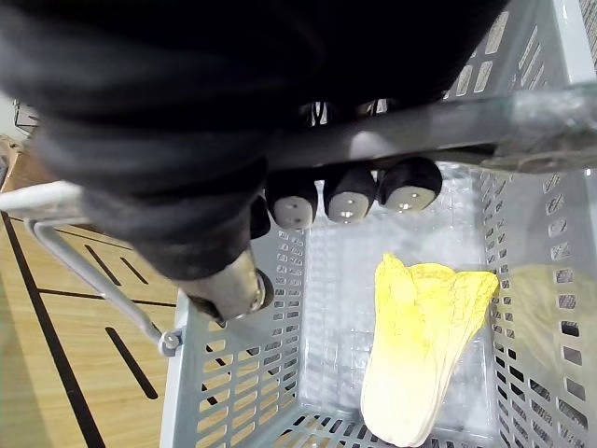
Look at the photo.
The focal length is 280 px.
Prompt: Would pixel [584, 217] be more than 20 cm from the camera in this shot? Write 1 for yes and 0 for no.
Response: 0

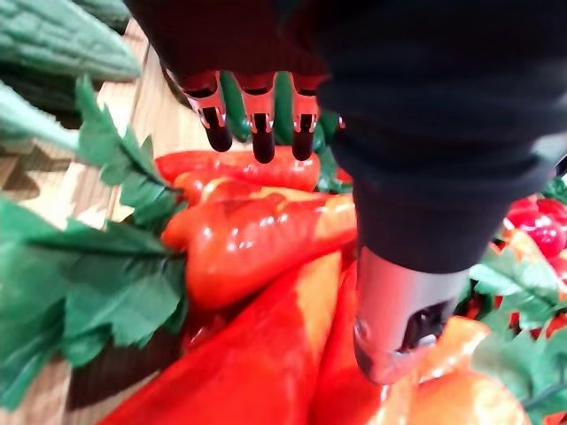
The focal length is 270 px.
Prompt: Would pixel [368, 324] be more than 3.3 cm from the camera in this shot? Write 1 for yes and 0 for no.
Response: 1

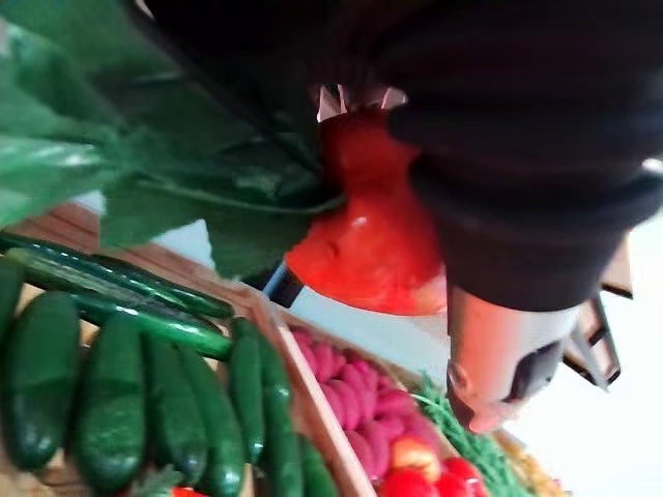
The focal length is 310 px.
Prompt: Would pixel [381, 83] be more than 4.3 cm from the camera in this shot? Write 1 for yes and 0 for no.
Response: 1

